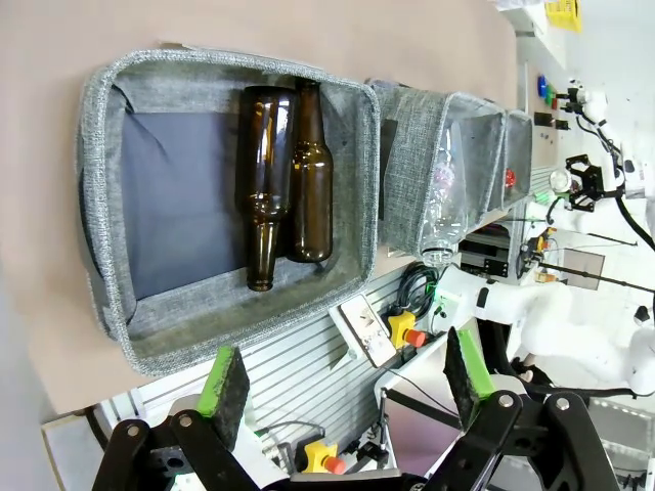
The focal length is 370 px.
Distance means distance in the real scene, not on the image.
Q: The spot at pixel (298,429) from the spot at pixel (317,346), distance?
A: I get 0.199 meters.
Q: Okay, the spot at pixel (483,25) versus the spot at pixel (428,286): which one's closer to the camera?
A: That's the spot at pixel (483,25).
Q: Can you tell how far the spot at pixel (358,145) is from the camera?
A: Looks like 0.394 meters.
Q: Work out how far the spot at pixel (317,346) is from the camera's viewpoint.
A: The depth is 0.730 meters.
